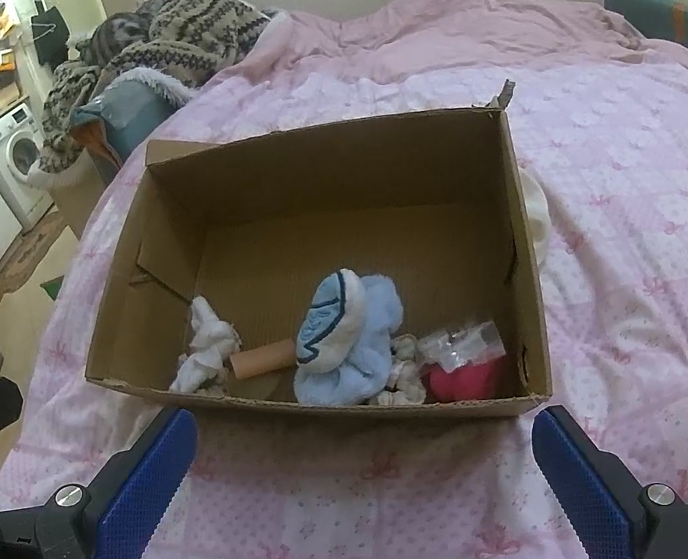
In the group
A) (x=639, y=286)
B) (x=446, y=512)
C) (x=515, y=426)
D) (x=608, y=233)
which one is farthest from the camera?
(x=608, y=233)

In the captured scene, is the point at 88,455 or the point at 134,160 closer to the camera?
the point at 88,455

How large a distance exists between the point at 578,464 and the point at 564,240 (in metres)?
0.320

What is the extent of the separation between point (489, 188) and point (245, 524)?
30.2 centimetres

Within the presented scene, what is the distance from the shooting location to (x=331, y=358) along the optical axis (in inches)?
9.03

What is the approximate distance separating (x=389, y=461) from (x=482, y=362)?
84 mm

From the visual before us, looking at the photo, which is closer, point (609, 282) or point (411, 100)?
point (609, 282)

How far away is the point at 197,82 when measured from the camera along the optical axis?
76.1 centimetres

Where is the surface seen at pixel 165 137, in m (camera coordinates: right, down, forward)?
(-0.293, -0.232, 0.591)

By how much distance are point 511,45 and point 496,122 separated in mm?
986

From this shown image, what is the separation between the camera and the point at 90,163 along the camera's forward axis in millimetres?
723

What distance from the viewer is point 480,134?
0.252m

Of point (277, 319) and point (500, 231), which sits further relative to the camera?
point (277, 319)

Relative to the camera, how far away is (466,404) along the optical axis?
169 mm

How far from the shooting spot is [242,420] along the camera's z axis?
0.280 meters

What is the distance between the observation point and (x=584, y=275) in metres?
0.311

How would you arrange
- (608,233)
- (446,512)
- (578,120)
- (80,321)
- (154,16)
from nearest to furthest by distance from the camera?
1. (446,512)
2. (608,233)
3. (80,321)
4. (578,120)
5. (154,16)

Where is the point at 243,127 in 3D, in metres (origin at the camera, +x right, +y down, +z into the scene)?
(-0.175, -0.262, 0.653)

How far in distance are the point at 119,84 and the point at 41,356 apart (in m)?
0.486

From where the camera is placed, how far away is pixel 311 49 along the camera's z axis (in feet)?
3.637

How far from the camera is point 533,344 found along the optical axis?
188 mm

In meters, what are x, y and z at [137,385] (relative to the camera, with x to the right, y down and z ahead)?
(-0.159, 0.079, 0.274)

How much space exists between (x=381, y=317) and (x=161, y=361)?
0.191 metres
